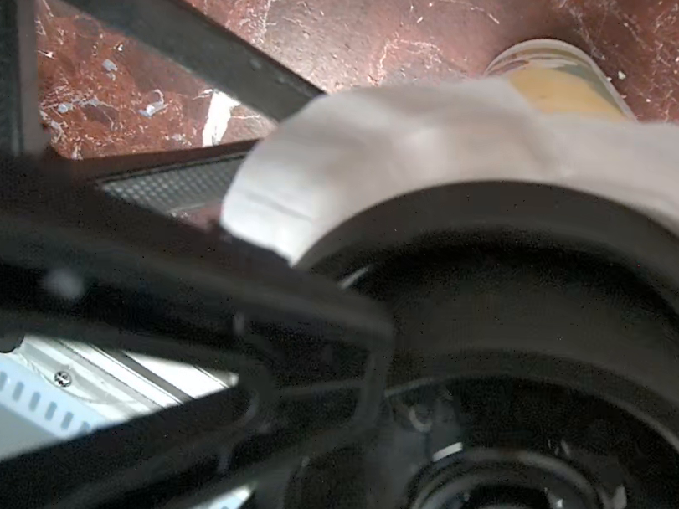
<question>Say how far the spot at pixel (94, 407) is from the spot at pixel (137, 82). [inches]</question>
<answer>About 7.9 in</answer>
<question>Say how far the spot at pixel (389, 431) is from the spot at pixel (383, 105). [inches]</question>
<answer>About 1.6 in</answer>
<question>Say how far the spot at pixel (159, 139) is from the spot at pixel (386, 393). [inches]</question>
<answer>About 10.1 in</answer>
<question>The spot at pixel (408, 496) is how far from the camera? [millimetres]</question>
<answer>About 78 mm</answer>
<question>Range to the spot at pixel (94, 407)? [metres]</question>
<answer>About 0.404 m</answer>
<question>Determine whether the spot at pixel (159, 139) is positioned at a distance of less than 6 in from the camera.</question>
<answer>No</answer>
